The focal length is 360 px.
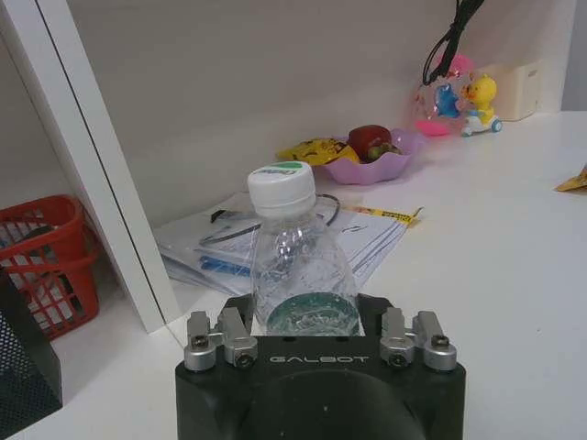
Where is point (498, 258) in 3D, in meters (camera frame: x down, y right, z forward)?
(0.038, 0.220, 0.375)

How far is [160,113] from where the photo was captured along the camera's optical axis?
541 mm

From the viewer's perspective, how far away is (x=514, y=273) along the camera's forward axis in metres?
0.35

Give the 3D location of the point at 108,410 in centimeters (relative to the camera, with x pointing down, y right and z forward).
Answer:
(14.9, -14.3, 28.3)

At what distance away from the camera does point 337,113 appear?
752 mm

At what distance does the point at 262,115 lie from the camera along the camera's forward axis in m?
0.65

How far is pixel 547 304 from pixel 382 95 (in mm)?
630

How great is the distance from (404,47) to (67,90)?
0.77 m

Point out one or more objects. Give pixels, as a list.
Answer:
- pink bowl [369,168]
- small clear bottle [294,237]

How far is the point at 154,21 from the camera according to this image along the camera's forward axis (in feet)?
1.65

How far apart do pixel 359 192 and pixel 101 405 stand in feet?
1.52

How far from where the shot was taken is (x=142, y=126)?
530 mm

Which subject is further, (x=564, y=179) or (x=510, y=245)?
(x=564, y=179)

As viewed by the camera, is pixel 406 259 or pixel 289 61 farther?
pixel 289 61

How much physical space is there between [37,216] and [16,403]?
0.27 metres

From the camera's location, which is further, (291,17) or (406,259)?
(291,17)

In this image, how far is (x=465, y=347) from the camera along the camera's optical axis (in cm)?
28.0

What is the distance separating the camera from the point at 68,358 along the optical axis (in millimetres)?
345
